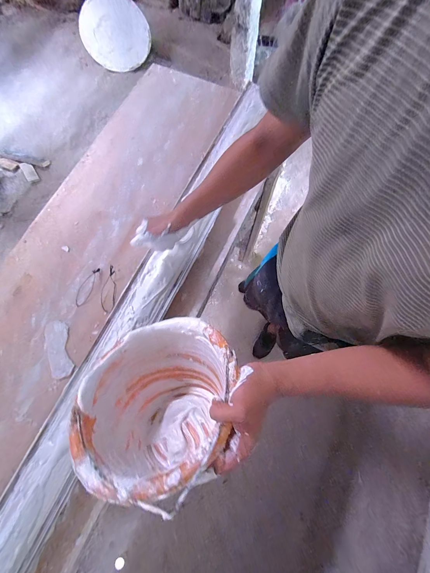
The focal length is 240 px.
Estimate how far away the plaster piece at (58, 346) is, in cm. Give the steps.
Edge pixels: (53, 321), (63, 379)
True size ≈ 16.0 cm
Apparent size = √((63 − 53)² + (379 − 321)²) = 59 px
Depth = focal length × true size ÷ apparent size = 240 × 16.0 ÷ 59 = 65.1 cm
